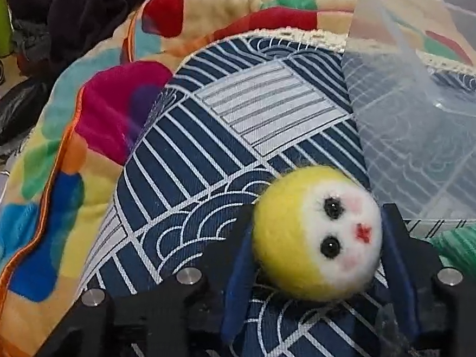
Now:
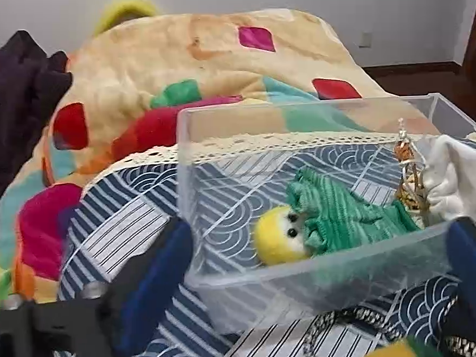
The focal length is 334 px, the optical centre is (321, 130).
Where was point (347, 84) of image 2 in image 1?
[456, 44]
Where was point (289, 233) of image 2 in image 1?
out of view
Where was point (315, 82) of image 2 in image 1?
[428, 32]
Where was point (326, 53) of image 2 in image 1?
[435, 14]
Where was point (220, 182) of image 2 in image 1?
[366, 71]
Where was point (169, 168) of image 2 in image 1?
[307, 47]
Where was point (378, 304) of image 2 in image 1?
out of view
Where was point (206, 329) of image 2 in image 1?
hidden
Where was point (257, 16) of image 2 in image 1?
out of view
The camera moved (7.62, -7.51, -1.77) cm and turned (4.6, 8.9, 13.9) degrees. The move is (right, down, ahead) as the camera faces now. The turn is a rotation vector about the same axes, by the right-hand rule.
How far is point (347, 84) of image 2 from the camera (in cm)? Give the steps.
Same point in image 1: (456, 44)
Lens distortion: too large to triangulate
Depth ≈ 66.2 cm
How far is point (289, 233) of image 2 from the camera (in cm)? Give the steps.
Same point in image 1: out of view, so can't triangulate
Depth ≈ 20.1 cm
